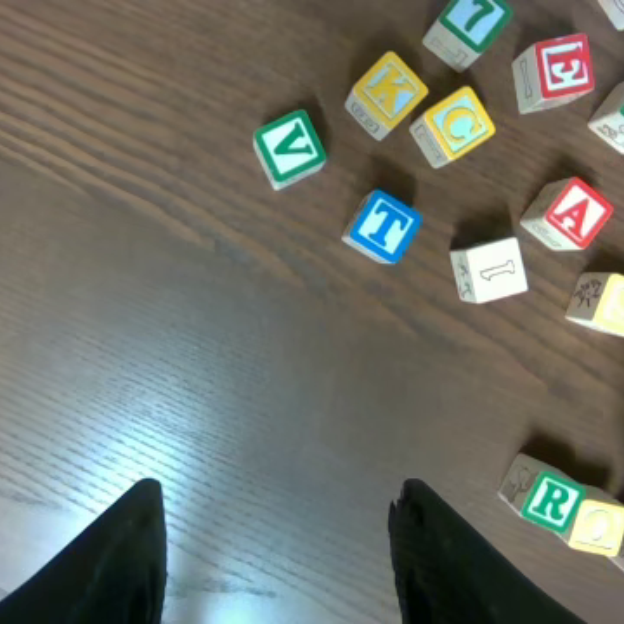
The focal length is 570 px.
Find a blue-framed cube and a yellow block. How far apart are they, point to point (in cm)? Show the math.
Blue-framed cube: at (383, 226), depth ≈ 30.0 cm
Yellow block: at (392, 89), depth ≈ 29.4 cm
Gap in the image plane ≈ 7.1 cm
Depth gap = 30.0 − 29.4 = 0.6 cm
Total distance = √(gap in the image plane² + depth gap²) = √(7.1² + 0.6²) = 7.1 cm
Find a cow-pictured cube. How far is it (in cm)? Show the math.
Pixel: (553, 68)
Opposite edges: (546, 42), (559, 105)
Size in pixels = √((559 − 546)² + (105 − 42)²) = 64 px
Actual size ≈ 3.3 cm
Depth = focal length × actual size / size in pixels = 570 × 3.3 / 64 = 29.4 cm
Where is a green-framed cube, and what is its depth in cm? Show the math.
Pixel: (292, 155)
Opposite edges: (261, 164), (318, 135)
Size in pixels = √((318 − 261)² + (164 − 135)²) = 64 px
Actual size ≈ 3.4 cm
Depth = focal length × actual size / size in pixels = 570 × 3.4 / 64 = 30.3 cm
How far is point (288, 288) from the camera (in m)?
0.33
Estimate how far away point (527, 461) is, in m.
0.34
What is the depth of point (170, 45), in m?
0.32
